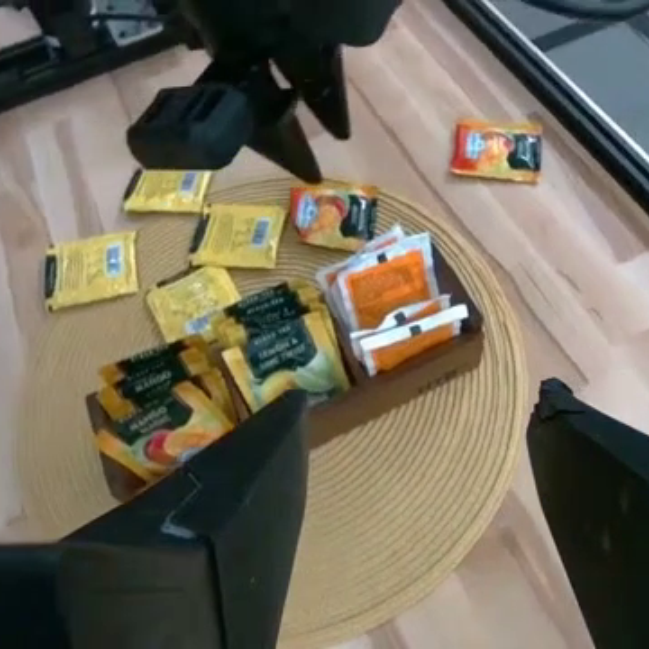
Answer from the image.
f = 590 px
width of the edge-on yellow sachet located at (91, 264):
7.8 cm
lens-to-edge-on yellow sachet located at (91, 264) distance:
48.2 cm
